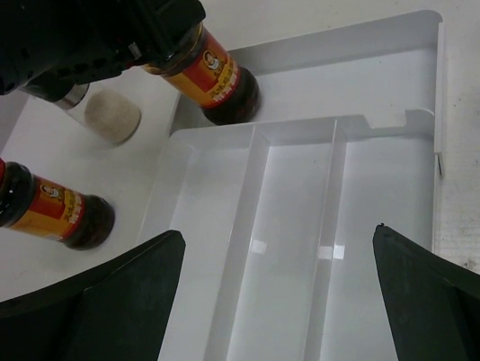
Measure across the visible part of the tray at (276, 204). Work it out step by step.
Real span ≈ 26.6 cm
Opposite edges: (148, 207), (435, 207)
Span in pixels = 435 − 148 = 287 px
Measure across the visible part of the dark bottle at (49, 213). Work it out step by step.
Real span ≈ 5.6 cm
Opposite edges: (42, 237), (59, 185)
Span in pixels = √((59 − 42)² + (237 − 185)²) = 55 px
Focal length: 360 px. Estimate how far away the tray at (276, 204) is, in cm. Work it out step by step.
Distance = focal length × real span / span in pixels = 360 × 26.6 / 287 = 33.4 cm
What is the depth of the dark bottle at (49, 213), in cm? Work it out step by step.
Distance = focal length × real span / span in pixels = 360 × 5.6 / 55 = 36.7 cm
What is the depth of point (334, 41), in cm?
33.9
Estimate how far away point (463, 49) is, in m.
0.31
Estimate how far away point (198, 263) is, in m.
0.34
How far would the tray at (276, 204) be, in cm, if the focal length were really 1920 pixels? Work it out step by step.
Distance = focal length × real span / span in pixels = 1920 × 26.6 / 287 = 178.0 cm
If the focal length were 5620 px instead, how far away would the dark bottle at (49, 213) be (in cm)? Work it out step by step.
Distance = focal length × real span / span in pixels = 5620 × 5.6 / 55 = 572.2 cm
